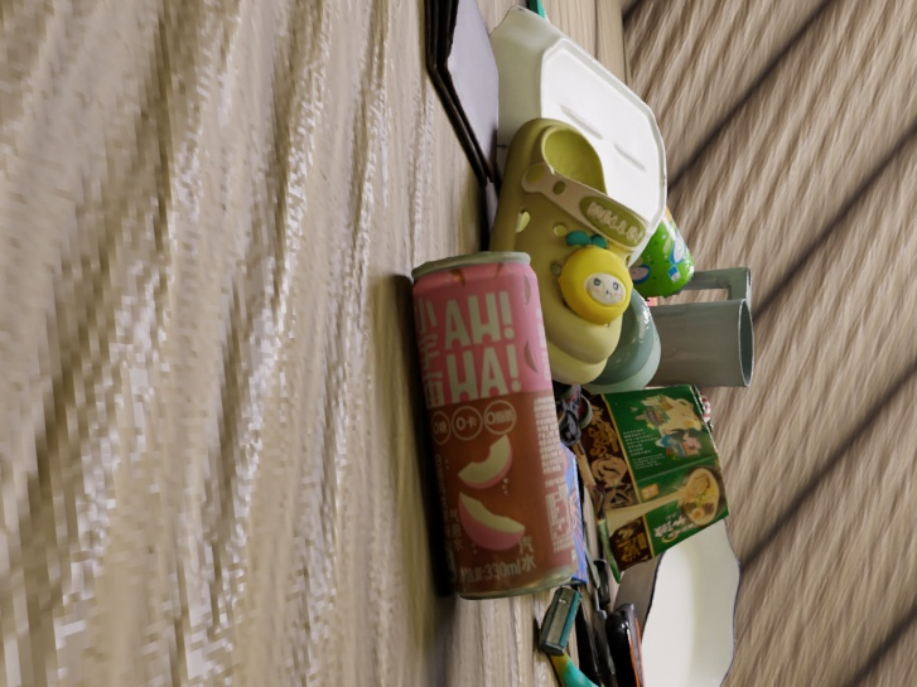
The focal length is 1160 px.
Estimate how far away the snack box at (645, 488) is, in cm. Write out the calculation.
Edge pixels: (609, 393), (650, 559)
Real span parallel to the image plane ≈ 13.4 cm
Span in pixels = √((650 − 609)² + (559 − 393)²) = 171 px
Depth = focal length × real span / span in pixels = 1160 × 13.4 / 171 = 90.9 cm
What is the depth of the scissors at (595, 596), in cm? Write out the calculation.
Edge pixels: (595, 510), (600, 681)
Real span parallel to the image plane ≈ 12.9 cm
Span in pixels = √((600 − 595)² + (681 − 510)²) = 171 px
Depth = focal length × real span / span in pixels = 1160 × 12.9 / 171 = 87.5 cm
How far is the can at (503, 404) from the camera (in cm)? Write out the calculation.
Edge pixels: (468, 254), (518, 595)
Real span parallel to the image plane ≈ 15.3 cm
Span in pixels = √((518 − 468)² + (595 − 254)²) = 345 px
Depth = focal length × real span / span in pixels = 1160 × 15.3 / 345 = 51.4 cm
